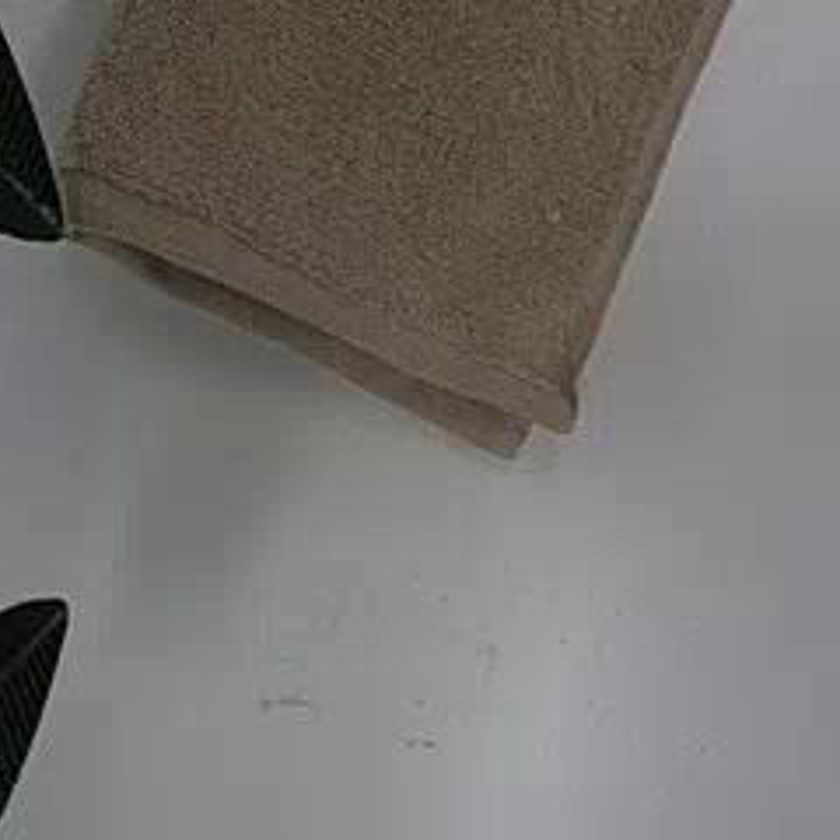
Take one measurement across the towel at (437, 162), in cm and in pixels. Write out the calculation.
Actual size ~ 17.0 cm
Endpoints: (105, 40), (634, 235)
Size in the image = sqrt((634 - 105)**2 + (235 - 40)**2) = 564 px
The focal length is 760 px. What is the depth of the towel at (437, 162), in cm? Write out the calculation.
Depth = focal length * actual size / size in the image = 760 * 17.0 / 564 = 22.9 cm
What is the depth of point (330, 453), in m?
0.234
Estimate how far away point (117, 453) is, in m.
0.217
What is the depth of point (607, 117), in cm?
24.3
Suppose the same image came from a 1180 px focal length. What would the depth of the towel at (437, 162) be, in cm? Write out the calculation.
Depth = focal length * actual size / size in the image = 1180 * 17.0 / 564 = 35.6 cm
